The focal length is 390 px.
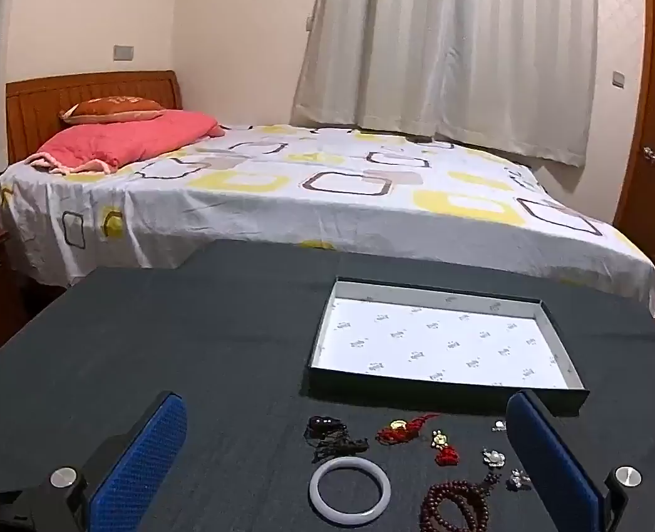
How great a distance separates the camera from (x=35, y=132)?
3.767 ft

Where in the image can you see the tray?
[572,380]

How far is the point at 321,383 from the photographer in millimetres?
391

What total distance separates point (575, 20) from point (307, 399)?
2.320m

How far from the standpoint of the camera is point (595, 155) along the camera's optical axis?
5.982 ft

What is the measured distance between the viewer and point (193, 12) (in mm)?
1924

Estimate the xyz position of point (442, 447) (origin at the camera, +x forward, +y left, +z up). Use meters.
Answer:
(0.329, -0.109, -0.173)

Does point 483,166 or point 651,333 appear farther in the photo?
point 483,166

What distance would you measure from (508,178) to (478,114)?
2.364 ft

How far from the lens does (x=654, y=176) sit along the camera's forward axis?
5.713 ft

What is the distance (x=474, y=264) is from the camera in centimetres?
75.8

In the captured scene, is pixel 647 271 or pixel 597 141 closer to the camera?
pixel 647 271

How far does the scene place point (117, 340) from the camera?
44.9 cm

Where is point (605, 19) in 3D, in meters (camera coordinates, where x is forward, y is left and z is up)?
(1.453, -1.579, 1.482)

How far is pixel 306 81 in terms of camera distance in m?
1.990

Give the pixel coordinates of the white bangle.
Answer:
(350,490)

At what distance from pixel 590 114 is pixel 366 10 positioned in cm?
137.6

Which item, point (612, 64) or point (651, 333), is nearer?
point (651, 333)

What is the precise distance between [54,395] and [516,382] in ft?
1.809
